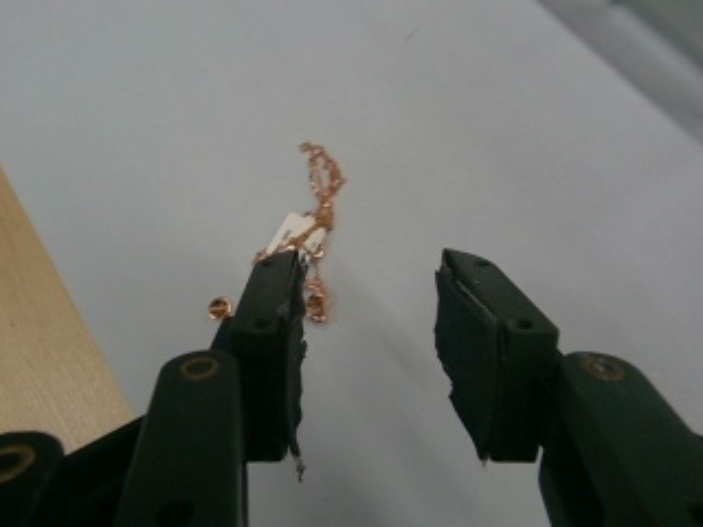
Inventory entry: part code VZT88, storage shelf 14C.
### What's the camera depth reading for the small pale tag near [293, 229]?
16 centimeters

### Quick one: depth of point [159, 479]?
5 centimeters

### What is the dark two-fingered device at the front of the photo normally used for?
Gripping and picking up objects.

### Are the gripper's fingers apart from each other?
Yes, they are open.

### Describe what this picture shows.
A copper-coloured chain with a small white tag lies on a pale surface, seen between two dark gripper fingers.

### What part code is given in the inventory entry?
VZT88

